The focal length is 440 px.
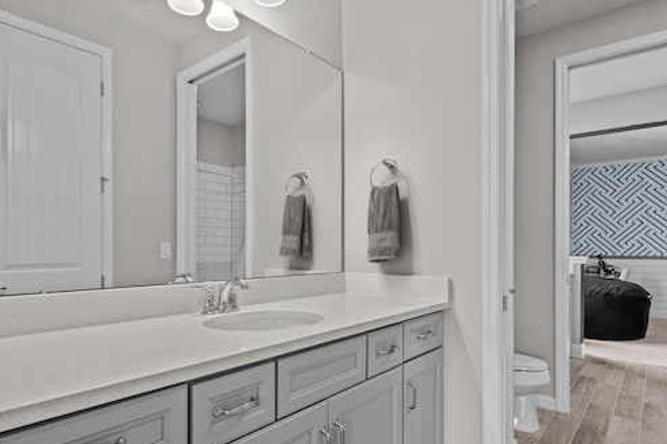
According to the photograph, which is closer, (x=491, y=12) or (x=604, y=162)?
(x=491, y=12)

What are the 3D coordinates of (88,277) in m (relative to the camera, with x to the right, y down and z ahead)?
(-0.72, 0.16, 1.23)

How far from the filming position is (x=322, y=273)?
6.90ft

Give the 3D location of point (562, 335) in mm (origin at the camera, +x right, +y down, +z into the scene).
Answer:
(1444, 726, 2842)

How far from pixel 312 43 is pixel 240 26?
469mm

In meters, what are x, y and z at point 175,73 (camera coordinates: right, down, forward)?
(-0.55, -0.52, 1.52)

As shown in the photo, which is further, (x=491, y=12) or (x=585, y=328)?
(x=585, y=328)

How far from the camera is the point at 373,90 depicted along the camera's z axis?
2155 millimetres

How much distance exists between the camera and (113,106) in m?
1.33

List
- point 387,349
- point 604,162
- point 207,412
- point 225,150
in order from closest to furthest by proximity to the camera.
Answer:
point 207,412, point 387,349, point 225,150, point 604,162

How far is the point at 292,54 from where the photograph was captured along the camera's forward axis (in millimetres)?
2077

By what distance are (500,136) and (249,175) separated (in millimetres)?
1025

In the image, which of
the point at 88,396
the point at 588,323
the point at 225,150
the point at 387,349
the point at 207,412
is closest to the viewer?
the point at 88,396

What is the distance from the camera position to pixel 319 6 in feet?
7.23

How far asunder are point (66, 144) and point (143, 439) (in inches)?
34.3

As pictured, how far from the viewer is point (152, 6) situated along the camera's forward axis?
1.48 m

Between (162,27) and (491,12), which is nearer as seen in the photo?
(162,27)

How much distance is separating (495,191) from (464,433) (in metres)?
0.98

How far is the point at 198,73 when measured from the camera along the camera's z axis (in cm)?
161

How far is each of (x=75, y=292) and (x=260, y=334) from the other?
552mm

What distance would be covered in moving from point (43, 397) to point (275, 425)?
0.54 meters

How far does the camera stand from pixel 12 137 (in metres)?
1.09

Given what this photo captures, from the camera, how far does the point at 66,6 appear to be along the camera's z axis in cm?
125
